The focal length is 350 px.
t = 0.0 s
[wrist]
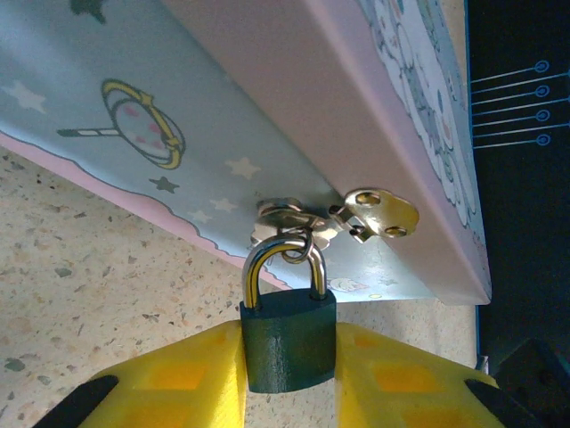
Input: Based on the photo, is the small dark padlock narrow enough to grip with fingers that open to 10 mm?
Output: No.
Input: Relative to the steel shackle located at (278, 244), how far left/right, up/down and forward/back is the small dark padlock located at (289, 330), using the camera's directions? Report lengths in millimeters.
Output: 3 right, 20 down and 2 back
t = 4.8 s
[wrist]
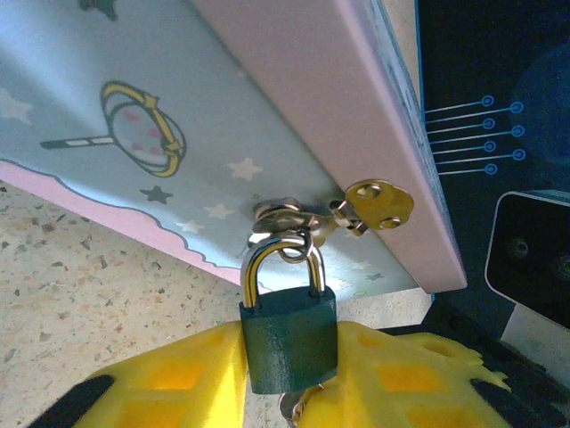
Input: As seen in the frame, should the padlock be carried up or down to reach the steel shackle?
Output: up
